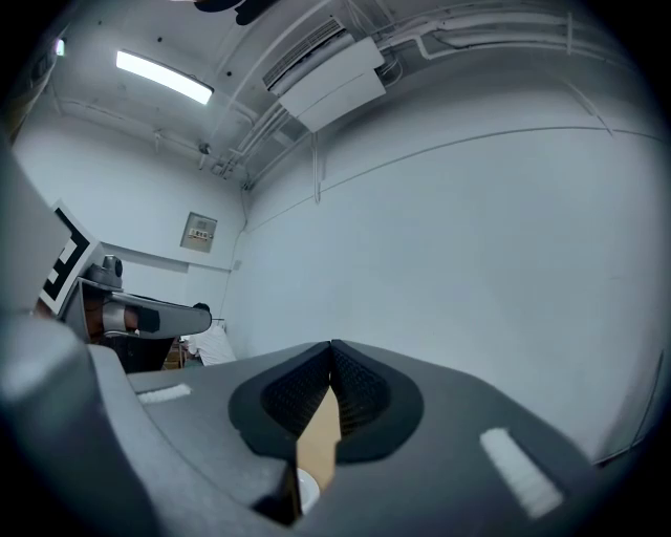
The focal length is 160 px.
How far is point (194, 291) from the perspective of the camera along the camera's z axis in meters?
1.68

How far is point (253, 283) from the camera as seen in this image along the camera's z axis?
1.72 meters

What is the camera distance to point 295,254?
4.426 ft

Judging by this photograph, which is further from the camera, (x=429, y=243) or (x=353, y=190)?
(x=353, y=190)

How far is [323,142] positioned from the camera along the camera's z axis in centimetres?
152.0

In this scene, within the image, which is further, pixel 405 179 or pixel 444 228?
pixel 405 179

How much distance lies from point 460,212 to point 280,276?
4.656ft

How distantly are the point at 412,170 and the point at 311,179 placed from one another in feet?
3.11

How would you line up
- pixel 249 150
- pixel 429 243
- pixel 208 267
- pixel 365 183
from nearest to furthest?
pixel 429 243
pixel 365 183
pixel 249 150
pixel 208 267

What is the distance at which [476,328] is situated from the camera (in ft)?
1.75

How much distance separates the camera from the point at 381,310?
82.1 cm

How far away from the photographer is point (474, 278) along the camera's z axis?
57.9cm

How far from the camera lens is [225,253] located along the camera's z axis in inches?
79.68

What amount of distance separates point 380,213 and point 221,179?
8.036 feet

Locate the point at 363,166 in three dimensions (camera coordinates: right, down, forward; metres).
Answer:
(0.214, -0.743, 1.080)

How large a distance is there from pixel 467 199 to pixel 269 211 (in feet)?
6.16

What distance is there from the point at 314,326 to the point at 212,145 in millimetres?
2547

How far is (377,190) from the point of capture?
38.28 inches

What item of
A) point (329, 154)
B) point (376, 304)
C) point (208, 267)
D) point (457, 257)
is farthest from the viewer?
point (208, 267)

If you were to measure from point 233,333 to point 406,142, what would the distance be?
2843mm

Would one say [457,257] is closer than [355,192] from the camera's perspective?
Yes

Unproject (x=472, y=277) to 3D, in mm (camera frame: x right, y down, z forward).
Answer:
(620, 58, 586)

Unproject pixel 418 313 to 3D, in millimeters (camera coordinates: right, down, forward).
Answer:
(408, 236, 703)
